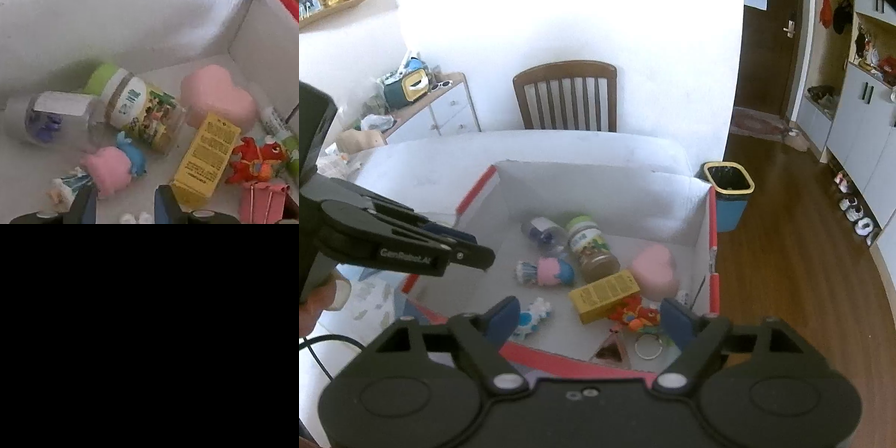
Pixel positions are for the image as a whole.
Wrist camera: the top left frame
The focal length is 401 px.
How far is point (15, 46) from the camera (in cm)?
27.9
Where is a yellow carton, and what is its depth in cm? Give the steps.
Position in the image: (205, 160)
Endpoints: (186, 154), (222, 173)
Apparent span = sqrt((222 - 186)^2 + (173 - 154)^2) = 41 px
Physical span ≈ 3.1 cm
Depth = focal length * physical span / apparent span = 401 * 3.1 / 41 = 30.3 cm
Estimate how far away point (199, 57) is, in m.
0.39
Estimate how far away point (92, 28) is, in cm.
30.0
